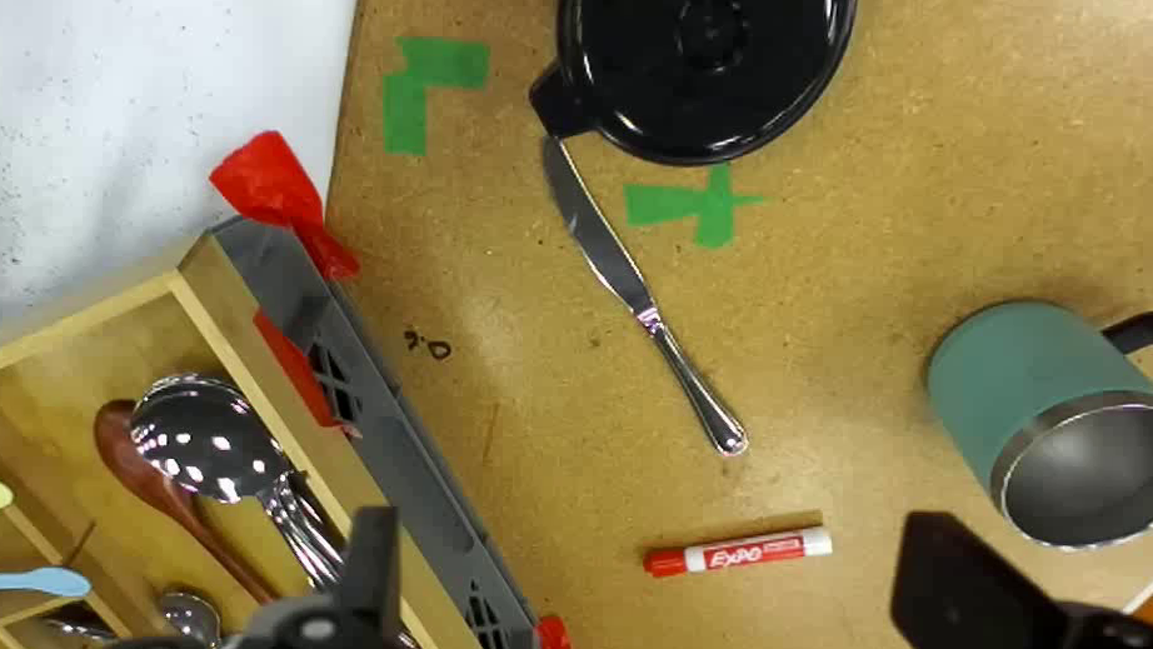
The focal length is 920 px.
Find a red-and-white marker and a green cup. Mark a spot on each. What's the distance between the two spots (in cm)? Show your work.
Red-and-white marker: at (802, 543), depth ≈ 62.2 cm
Green cup: at (1036, 430), depth ≈ 44.4 cm
Gap in the image plane ≈ 9.1 cm
Depth gap = 62.2 - 44.4 = 17.8 cm
Straight-line distance = √(gap in the image plane² + depth gap²) = √(9.1² + 17.8²) = 20.0 cm
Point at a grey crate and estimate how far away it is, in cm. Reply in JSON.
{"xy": [308, 305], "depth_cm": 52.2}
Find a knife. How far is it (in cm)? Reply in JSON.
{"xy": [608, 259], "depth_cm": 53.1}
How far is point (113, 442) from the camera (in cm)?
46.5
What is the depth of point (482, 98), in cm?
48.6
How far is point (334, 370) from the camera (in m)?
0.54
